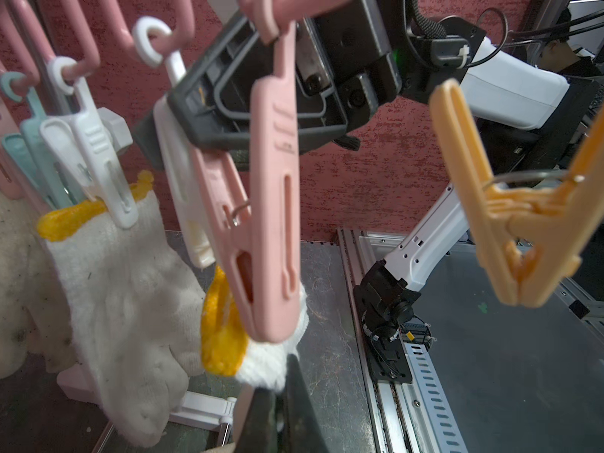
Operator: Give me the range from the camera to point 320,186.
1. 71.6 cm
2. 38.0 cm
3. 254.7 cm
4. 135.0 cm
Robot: 1
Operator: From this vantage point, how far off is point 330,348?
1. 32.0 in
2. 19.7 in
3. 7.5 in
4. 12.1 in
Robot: 2
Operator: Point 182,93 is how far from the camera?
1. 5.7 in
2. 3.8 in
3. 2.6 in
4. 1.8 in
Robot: 3
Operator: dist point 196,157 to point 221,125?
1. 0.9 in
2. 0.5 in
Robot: 2
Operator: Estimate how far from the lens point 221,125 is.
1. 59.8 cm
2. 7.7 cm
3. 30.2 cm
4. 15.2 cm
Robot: 2
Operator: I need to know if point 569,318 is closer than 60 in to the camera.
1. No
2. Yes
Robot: 2
